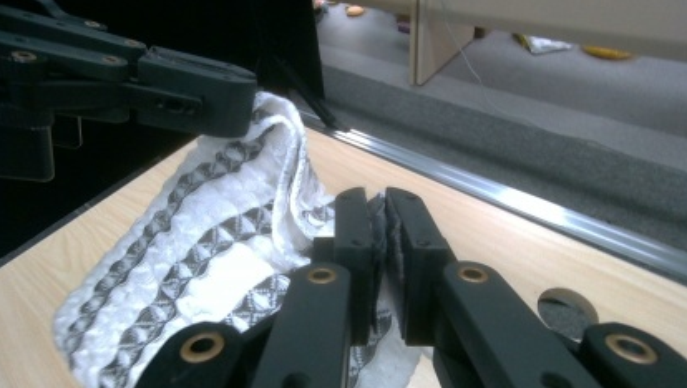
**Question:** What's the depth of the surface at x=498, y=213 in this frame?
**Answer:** 411 millimeters from the camera.

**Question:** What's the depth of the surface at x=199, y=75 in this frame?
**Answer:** 124 millimeters from the camera.

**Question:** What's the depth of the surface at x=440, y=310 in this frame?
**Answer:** 73 millimeters from the camera.

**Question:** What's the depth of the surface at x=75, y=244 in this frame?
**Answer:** 452 millimeters from the camera.

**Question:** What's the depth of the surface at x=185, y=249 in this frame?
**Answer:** 138 millimeters from the camera.

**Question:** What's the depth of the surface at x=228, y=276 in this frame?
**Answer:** 122 millimeters from the camera.

